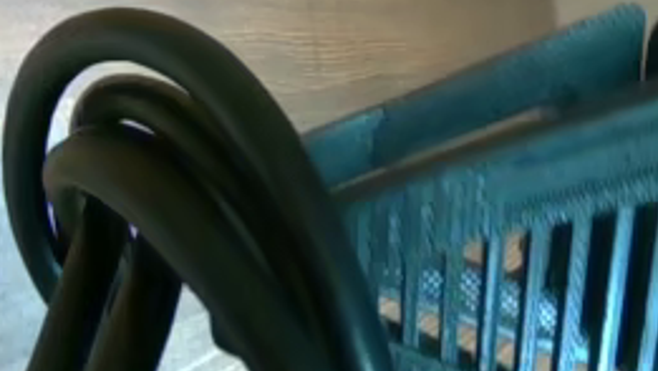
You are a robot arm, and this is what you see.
Question: How far does the surface at (611, 286) lie from the point of view of this shot in cm? Return JSON.
Answer: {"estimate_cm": 9.4}

Question: What is the depth value of the surface at (195, 364) in cm? Return JSON.
Answer: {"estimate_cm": 40.2}

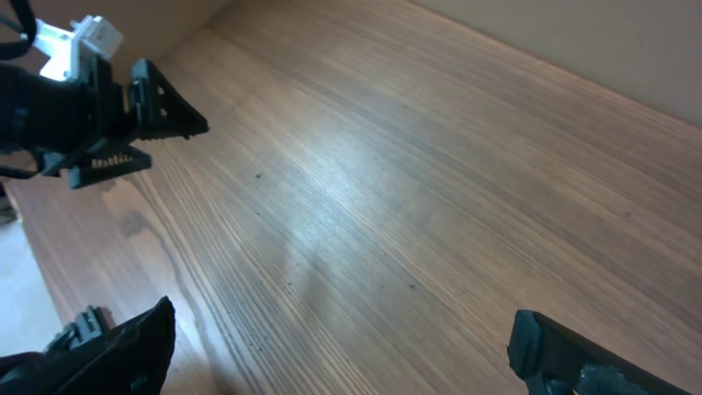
Question: How far does the surface at (252, 373) lie from the point of view of this shot in cm? Return JSON.
Answer: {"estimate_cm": 43.4}

Question: What is the depth value of the surface at (433, 377) in cm? Return JSON.
Answer: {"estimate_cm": 39.0}

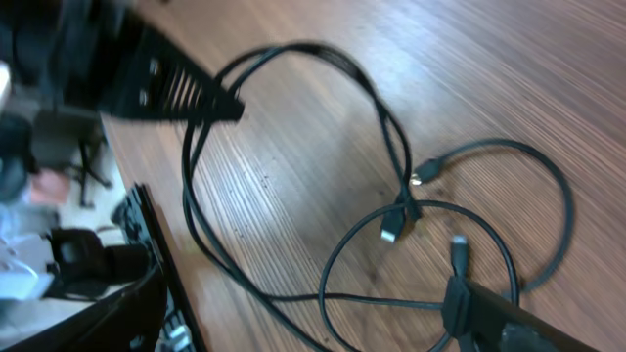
Question: How far does the surface at (394, 145) lie from the point of view of this shot in cm? Return JSON.
Answer: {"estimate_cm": 32.9}

Question: What is the depth value of the surface at (583, 276) in cm? Return JSON.
Answer: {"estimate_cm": 23.7}

